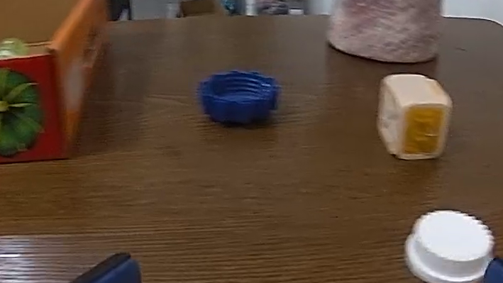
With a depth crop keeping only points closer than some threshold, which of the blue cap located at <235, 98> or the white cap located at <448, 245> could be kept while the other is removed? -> the white cap
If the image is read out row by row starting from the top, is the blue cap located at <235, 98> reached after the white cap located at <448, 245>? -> no
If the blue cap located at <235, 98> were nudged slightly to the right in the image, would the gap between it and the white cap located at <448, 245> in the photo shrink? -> yes
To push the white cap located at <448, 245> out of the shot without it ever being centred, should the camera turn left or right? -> left
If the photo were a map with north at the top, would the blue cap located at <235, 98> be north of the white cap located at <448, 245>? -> yes
